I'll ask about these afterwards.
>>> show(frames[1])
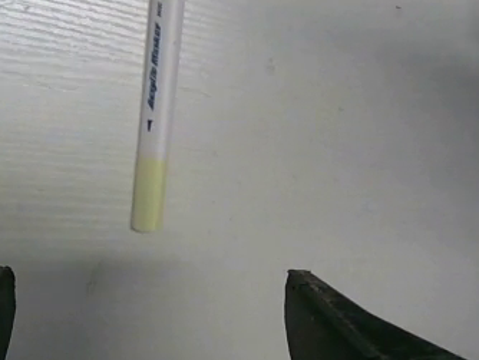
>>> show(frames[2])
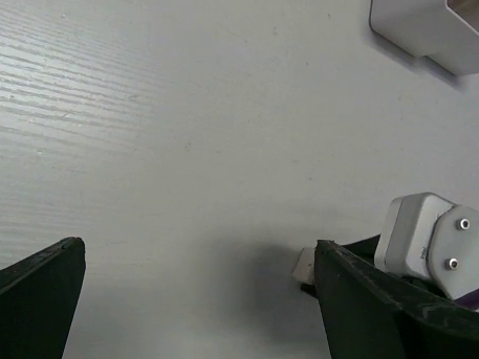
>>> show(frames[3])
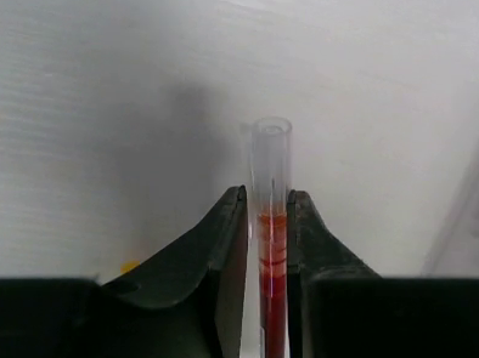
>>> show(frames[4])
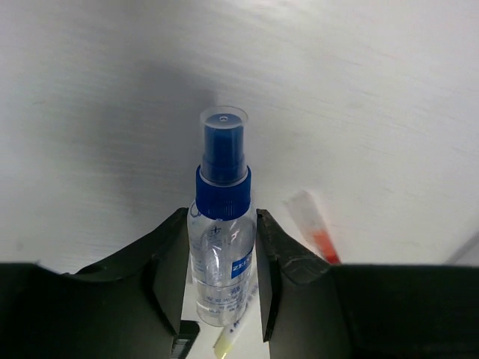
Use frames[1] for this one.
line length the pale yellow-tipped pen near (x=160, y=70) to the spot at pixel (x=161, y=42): 1.1 centimetres
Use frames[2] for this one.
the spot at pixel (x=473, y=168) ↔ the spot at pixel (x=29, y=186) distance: 53.8 centimetres
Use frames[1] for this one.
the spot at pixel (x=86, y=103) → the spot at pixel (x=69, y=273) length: 7.0 centimetres
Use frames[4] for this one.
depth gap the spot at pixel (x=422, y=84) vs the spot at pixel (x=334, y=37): 2.1 centimetres
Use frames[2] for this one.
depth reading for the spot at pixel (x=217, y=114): 29.6 centimetres
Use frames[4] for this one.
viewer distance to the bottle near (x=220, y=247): 13.1 centimetres
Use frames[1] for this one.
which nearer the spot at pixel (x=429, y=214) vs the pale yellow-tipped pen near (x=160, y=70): The pale yellow-tipped pen near (x=160, y=70)
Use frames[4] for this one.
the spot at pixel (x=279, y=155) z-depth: 15.0 centimetres
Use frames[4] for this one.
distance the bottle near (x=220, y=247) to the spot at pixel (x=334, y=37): 10.1 centimetres
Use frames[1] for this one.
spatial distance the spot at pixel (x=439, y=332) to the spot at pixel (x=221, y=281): 13.7 centimetres
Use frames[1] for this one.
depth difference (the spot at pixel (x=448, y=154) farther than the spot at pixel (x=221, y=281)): 4.3 centimetres
